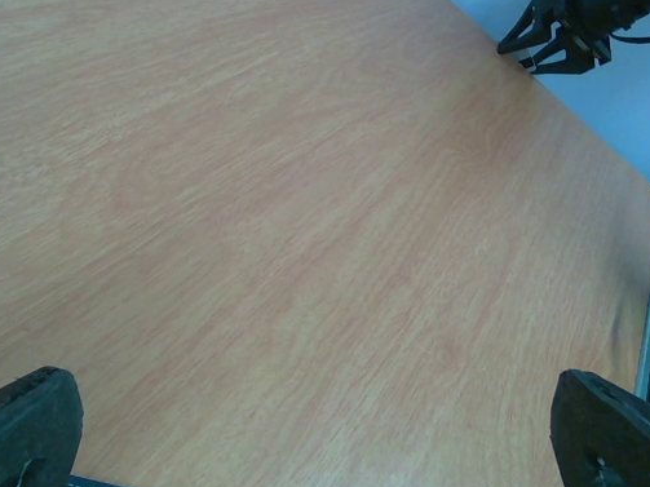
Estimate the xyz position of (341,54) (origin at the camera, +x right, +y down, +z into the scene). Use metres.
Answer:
(0.015, -0.173, 0.456)

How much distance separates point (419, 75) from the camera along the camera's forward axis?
0.506m

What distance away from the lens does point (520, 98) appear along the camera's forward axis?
58.7 cm

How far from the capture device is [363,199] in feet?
1.204

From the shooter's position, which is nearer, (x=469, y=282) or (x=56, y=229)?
(x=56, y=229)

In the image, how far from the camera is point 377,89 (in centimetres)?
45.4

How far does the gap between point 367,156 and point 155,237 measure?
18.7 centimetres

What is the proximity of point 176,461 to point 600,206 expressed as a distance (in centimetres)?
49.7

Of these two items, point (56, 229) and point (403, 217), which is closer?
point (56, 229)

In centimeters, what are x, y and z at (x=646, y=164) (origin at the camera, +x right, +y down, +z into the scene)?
(42.9, -10.5, 67.5)

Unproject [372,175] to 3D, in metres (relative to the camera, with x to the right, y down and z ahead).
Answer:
(0.036, -0.053, 0.387)

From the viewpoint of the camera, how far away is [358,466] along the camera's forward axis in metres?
0.260

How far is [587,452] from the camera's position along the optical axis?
84 mm

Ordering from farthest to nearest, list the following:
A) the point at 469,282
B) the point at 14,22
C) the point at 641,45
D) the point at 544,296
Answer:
1. the point at 641,45
2. the point at 544,296
3. the point at 469,282
4. the point at 14,22

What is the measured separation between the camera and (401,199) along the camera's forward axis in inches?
15.24

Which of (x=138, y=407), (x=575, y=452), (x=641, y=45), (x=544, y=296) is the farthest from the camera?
(x=641, y=45)

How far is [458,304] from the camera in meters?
0.356

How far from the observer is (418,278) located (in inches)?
13.83

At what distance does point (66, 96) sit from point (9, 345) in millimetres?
154

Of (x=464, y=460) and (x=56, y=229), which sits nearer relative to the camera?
(x=56, y=229)

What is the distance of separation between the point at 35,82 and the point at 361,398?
0.856 feet

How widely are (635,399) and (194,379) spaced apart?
20.1cm

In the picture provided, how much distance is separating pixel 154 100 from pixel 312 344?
186 millimetres
